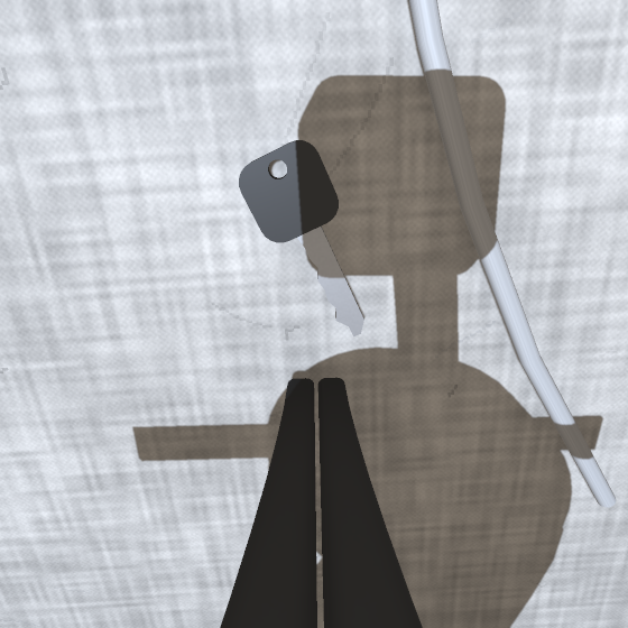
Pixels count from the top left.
Find the difference in distance from the camera, the point at (271, 365) versus the point at (245, 112). [centimeters] Answer in a sentence.
Answer:
Along the optical axis, the point at (271, 365) is offset behind the point at (245, 112) by 2.3 centimetres.
Check: the point at (15, 340) nearer than 5 centimetres to camera?
Answer:
nope
Is it the point at (471, 590) or the point at (472, 237) that's closer to the camera? Answer in a sentence.
Answer:
Of the point at (471, 590) and the point at (472, 237), the one in front from the camera's view is the point at (472, 237).
What depth would a depth sensor at the camera report for the key @ (301, 216), in centimeters? Answer in a sentence.
Answer:
From the viewpoint of this photo, the key @ (301, 216) is 10.0 centimetres away.
What's the depth to the point at (358, 79), in centimeters? Answer in a sentence.
Answer:
The point at (358, 79) appears at a camera distance of 9.3 centimetres.
